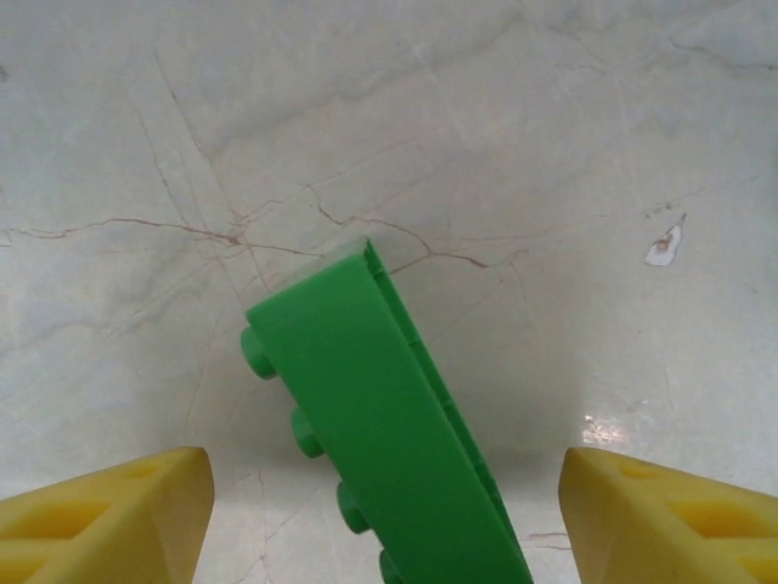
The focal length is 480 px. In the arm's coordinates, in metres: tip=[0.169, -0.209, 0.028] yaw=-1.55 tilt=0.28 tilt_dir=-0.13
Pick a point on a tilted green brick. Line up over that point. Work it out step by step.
Tilted green brick: at (378, 403)
Spot straight below the gripper: (386, 474)
Offset right in the picture ≈ -0.003 m
Offset up in the picture ≈ 0.023 m
Picture right, in the arm's axes = (cos(yaw), sin(yaw)) = (cos(-1.55), sin(-1.55)) = (0.021, -1.000)
Picture up, in the arm's axes = (-sin(yaw), cos(yaw)) = (1.000, 0.021)
Move = offset right * picture right + offset up * picture up = -0.003 * (0.021, -1.000) + 0.023 * (1.000, 0.021) = (0.023, 0.003) m
Goal = tip + move = (0.169, -0.209) + (0.023, 0.003) = (0.192, -0.206) m
Length of the move = sqrt(0.023^2 + 0.003^2) = 0.023 m
Lined up already (within 0.02 m)? 0.023 >= 0.02, so no
